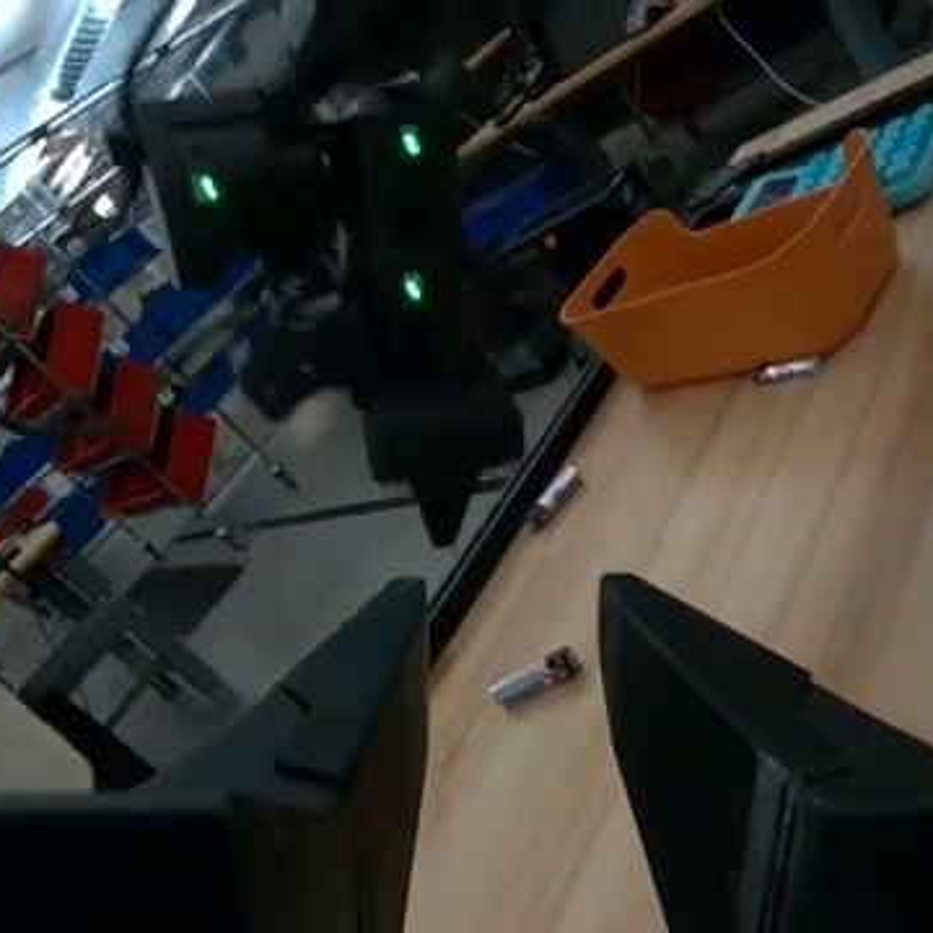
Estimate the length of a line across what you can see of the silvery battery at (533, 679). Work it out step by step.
Actual size ≈ 5.2 cm
Edges: (493, 700), (576, 658)
Apparent size = sqrt((576 - 493)^2 + (700 - 658)^2) = 93 px
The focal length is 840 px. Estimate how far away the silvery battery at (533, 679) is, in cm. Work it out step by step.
Depth = focal length * actual size / apparent size = 840 * 5.2 / 93 = 47.0 cm
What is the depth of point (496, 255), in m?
2.810
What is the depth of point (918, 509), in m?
0.367
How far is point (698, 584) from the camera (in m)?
0.426
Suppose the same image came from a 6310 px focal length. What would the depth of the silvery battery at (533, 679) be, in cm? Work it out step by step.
Depth = focal length * actual size / apparent size = 6310 * 5.2 / 93 = 352.8 cm
